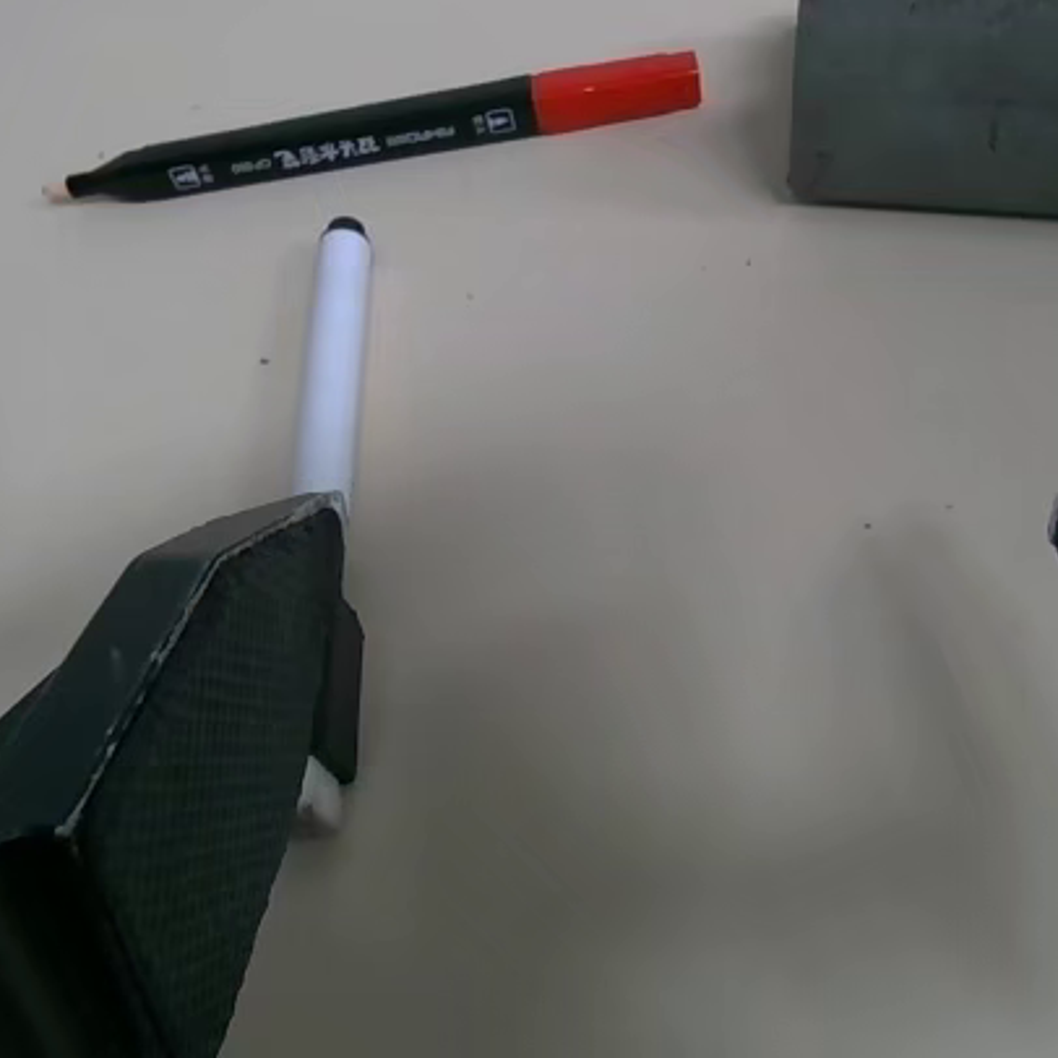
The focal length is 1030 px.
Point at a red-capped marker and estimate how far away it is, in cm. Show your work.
Position in the image: (566, 100)
Opposite edges: (45, 192), (699, 76)
Span in the image = √((699 - 45)² + (192 - 76)²) = 664 px
Actual span ≈ 13.1 cm
Depth = focal length × actual span / span in the image = 1030 × 13.1 / 664 = 20.3 cm
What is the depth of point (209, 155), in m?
0.193
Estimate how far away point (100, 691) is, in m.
0.063
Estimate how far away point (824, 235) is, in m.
0.168
